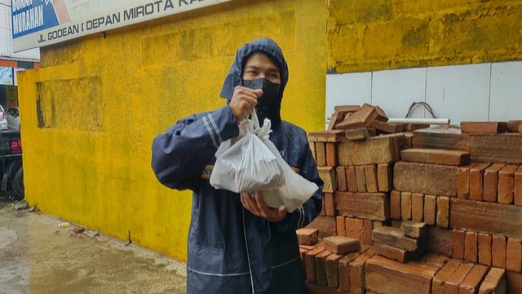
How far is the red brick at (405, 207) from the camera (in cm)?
224.8
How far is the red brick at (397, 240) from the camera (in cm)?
207.2
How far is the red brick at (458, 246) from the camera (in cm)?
207.4
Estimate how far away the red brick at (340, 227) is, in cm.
247.5
